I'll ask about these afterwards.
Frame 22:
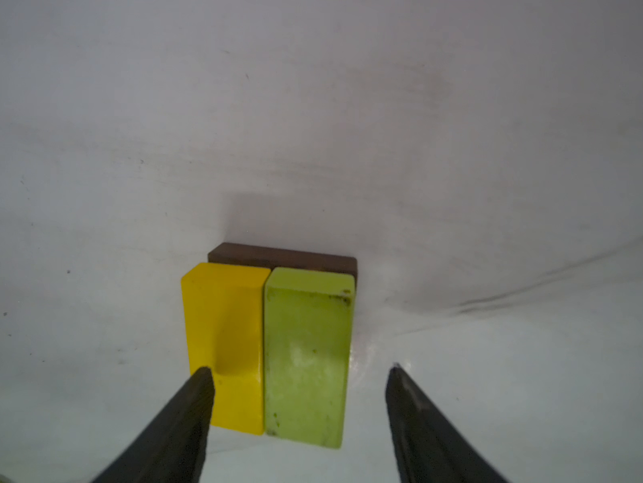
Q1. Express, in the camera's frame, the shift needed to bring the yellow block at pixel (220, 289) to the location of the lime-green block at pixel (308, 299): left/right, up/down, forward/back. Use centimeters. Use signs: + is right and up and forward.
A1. (+3.1, -0.2, -0.6)

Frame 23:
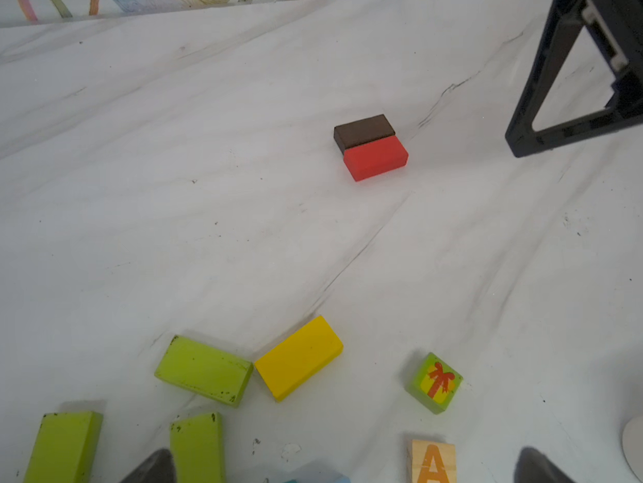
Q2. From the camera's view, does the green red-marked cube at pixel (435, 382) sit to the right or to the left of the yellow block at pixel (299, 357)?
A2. right

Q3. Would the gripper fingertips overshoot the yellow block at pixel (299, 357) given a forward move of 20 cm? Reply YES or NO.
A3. YES.

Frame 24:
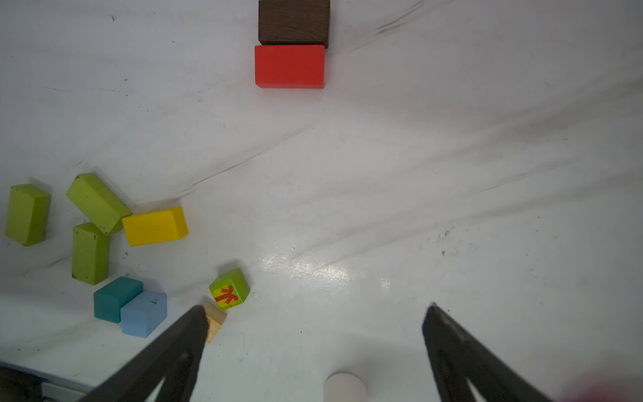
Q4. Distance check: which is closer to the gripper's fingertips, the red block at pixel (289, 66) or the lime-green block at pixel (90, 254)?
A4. red block

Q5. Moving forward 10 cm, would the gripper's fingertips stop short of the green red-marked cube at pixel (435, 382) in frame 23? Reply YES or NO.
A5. YES.

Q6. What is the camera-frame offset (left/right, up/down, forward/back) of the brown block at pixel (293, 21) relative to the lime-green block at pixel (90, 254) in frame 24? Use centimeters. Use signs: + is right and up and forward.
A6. (+23.2, +19.8, -6.4)

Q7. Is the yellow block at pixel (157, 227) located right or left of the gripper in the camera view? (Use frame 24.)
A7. left

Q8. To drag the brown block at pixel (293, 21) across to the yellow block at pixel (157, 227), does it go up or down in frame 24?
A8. down

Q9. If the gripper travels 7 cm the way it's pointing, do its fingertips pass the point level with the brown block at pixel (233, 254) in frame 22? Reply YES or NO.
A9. YES.

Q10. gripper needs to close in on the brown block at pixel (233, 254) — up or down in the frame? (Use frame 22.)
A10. up

